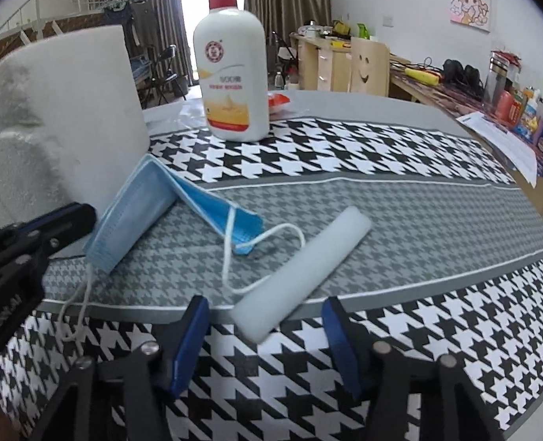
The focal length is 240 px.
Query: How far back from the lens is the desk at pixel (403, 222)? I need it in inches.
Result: Roughly 6.6 in.
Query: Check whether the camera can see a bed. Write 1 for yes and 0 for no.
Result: 0
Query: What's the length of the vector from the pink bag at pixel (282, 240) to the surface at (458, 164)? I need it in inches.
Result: I'd need a view that shows the pink bag, and this one doesn't.
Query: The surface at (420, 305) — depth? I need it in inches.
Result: Roughly 4.7 in.
